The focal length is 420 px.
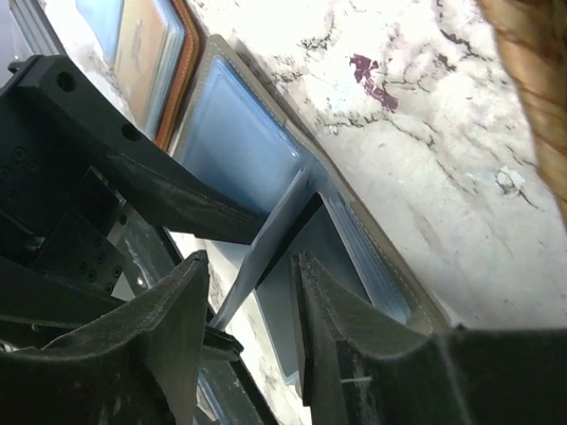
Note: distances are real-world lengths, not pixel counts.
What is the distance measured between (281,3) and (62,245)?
0.14 meters

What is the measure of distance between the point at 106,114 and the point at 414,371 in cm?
17.0

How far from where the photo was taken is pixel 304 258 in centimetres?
13.5

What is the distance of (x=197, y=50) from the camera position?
21.5 cm

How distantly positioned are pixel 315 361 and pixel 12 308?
4.23 inches

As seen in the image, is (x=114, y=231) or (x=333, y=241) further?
(x=114, y=231)

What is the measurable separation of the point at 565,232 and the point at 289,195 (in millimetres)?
96

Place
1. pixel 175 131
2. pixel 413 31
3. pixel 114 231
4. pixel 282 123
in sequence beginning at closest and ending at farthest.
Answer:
1. pixel 413 31
2. pixel 282 123
3. pixel 114 231
4. pixel 175 131

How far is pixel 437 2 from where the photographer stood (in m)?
0.12

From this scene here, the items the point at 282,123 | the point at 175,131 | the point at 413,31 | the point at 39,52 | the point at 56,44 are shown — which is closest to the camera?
the point at 413,31

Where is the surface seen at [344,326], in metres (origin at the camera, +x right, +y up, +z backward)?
(0.012, -0.022, -0.081)

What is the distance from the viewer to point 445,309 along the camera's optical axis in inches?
5.70

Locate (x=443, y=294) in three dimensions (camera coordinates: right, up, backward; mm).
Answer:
(55, -28, -144)

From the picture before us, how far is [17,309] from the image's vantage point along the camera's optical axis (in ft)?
0.45

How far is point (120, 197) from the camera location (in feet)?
0.72

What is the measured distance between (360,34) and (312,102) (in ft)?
0.11

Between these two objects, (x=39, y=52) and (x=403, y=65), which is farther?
(x=39, y=52)

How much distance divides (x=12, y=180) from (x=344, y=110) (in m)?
0.13

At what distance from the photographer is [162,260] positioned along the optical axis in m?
0.36

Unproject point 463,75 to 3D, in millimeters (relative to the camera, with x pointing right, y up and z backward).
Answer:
(51, 39, -119)

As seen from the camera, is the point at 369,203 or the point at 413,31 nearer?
the point at 413,31

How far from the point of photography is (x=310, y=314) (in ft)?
0.33

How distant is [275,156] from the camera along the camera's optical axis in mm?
180
